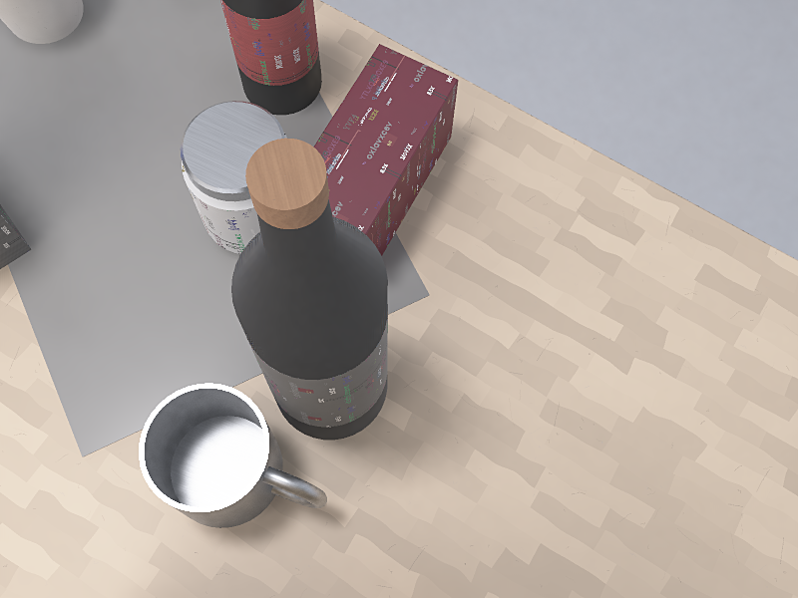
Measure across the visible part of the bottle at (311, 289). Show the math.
Physical size ≈ 7.4 cm
Edges: (231, 289), (387, 289)
Apparent size = 387 − 231 = 156 px
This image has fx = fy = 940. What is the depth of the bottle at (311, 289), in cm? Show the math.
Distance from the camera = focal length × physical size / apparent size = 940 × 7.4 / 156 = 44.6 cm
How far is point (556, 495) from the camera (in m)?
0.609
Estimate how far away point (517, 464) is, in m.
0.616
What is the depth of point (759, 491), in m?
0.611
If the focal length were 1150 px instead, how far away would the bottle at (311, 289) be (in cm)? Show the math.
Distance from the camera = focal length × physical size / apparent size = 1150 × 7.4 / 156 = 54.6 cm
